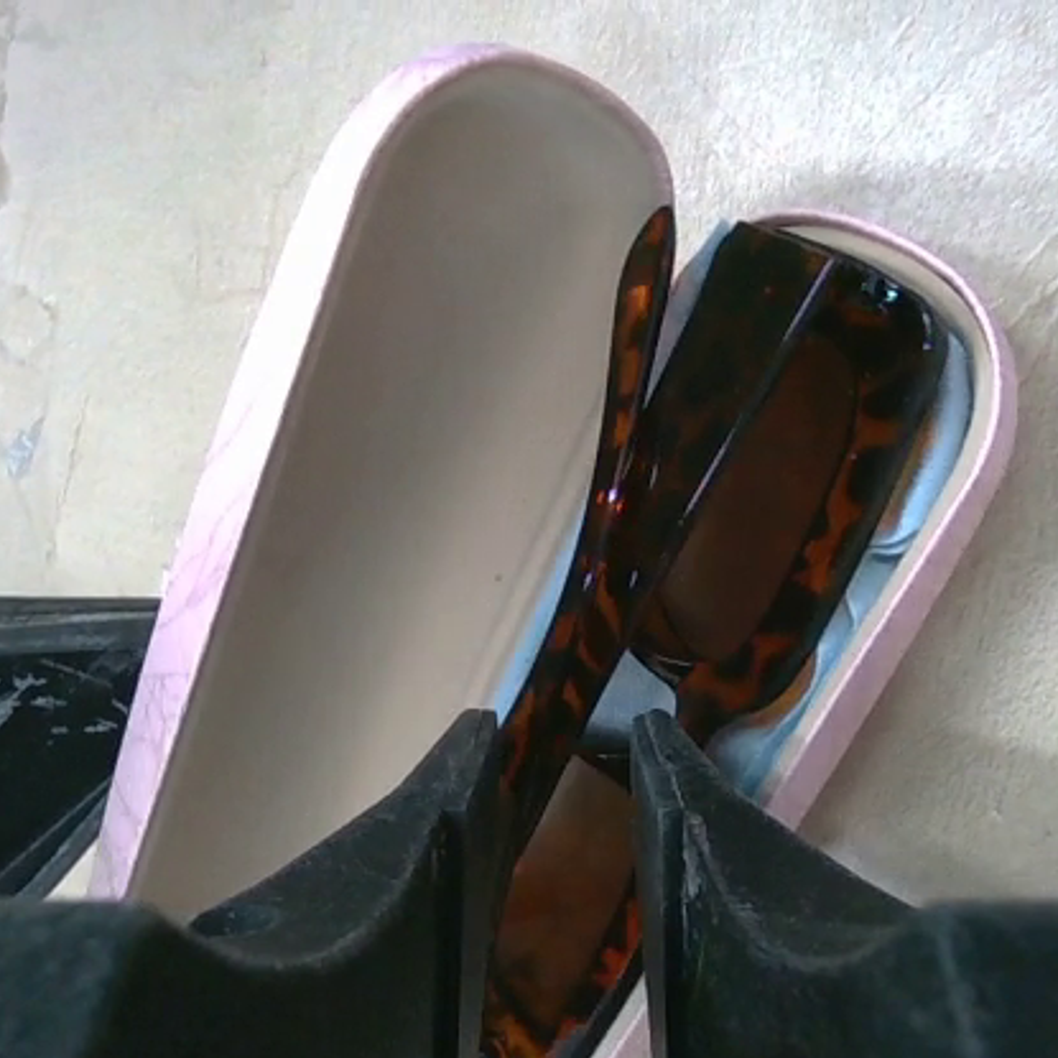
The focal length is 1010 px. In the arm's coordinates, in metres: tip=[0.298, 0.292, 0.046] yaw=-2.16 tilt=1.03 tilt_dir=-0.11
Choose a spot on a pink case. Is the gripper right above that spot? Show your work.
Pink case: pixel (393, 478)
Going straight down, the gripper lands at: (565, 731)
Error right in the picture: about -0.009 m
Error up in the picture: about 0.037 m
Picture right, in the arm's axes = (cos(yaw), sin(yaw)) = (cos(-2.16), sin(-2.16)) = (-0.556, -0.831)
Picture up, in the arm's axes = (-sin(yaw), cos(yaw)) = (0.831, -0.556)
Move = error right * picture right + error up * picture up = -0.009 * (-0.556, -0.831) + 0.037 * (0.831, -0.556) = (0.036, -0.013) m
Target = tip + move = (0.298, 0.292) + (0.036, -0.013) = (0.334, 0.279) m
Length of the move = sqrt(0.036^2 + (-0.013)^2) = 0.038 m
Lined up (within 0.02 m)? 0.038 >= 0.02, so no
